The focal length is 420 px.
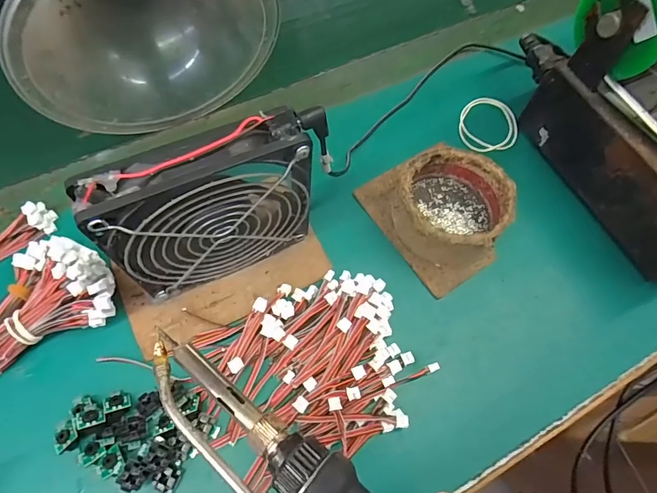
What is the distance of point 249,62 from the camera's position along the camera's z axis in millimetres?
335

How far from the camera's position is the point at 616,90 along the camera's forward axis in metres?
0.303

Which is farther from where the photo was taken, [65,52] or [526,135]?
[526,135]

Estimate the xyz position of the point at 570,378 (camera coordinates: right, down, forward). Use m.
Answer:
(0.172, 0.093, 0.295)

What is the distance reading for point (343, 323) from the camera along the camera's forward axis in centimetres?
27.4

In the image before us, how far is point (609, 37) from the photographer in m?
0.286

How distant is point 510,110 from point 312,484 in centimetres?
37.4

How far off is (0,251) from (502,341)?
373 millimetres

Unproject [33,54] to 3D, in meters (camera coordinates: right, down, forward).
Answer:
(-0.177, -0.115, 0.249)

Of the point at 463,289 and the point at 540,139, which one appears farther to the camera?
the point at 540,139

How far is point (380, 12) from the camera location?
1.449ft

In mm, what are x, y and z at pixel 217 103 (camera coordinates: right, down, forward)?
(-97, -125, 364)

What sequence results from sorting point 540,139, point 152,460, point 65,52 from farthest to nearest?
1. point 540,139
2. point 65,52
3. point 152,460

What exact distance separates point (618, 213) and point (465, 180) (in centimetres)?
11.8

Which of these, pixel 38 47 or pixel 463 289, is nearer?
pixel 38 47

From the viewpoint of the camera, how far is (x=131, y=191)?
197mm

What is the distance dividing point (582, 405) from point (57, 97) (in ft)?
1.363

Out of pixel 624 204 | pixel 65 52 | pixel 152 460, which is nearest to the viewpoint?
pixel 152 460

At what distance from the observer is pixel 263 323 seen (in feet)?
0.913

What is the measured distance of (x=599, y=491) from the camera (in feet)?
1.986

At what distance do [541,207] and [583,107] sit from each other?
3.19 inches

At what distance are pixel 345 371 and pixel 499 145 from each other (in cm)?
24.6

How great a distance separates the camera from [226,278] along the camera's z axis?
307mm
